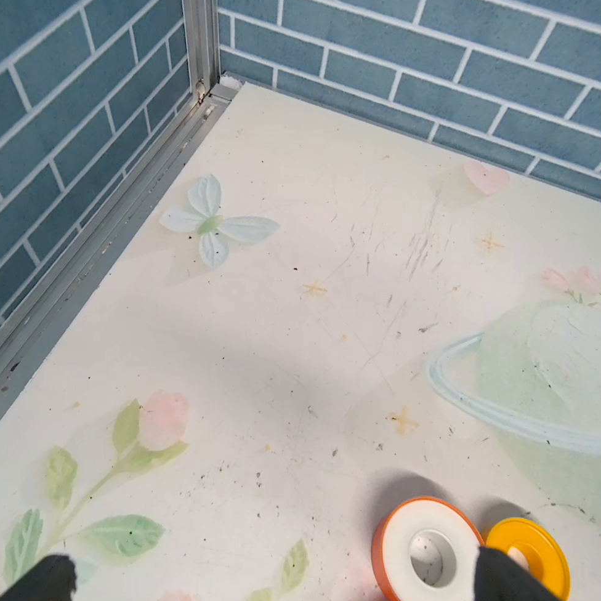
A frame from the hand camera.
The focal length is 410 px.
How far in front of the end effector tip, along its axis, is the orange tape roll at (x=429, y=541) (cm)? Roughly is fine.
14 centimeters
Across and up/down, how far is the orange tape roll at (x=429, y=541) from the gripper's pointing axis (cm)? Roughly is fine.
12 centimeters to the right, 18 centimeters down
